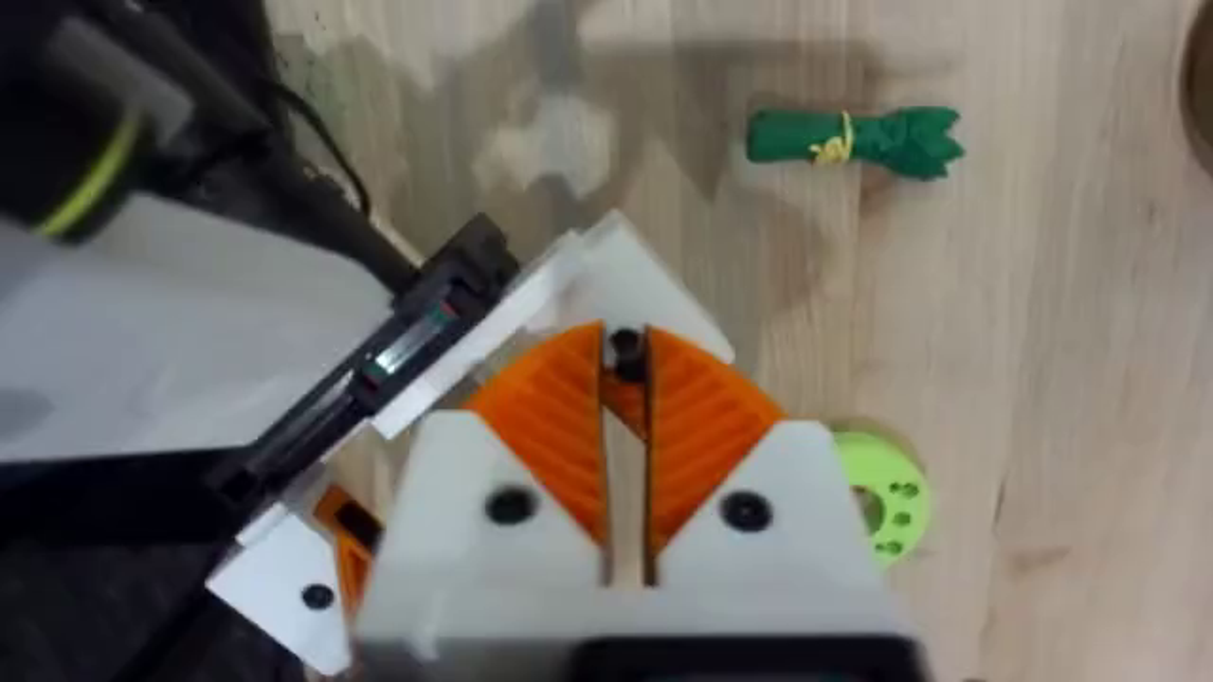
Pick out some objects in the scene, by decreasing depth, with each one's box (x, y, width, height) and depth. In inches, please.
lime green plastic disc: [834, 430, 97, 135], 15.3 in
green cloth bundle: [747, 106, 218, 74], 12.7 in

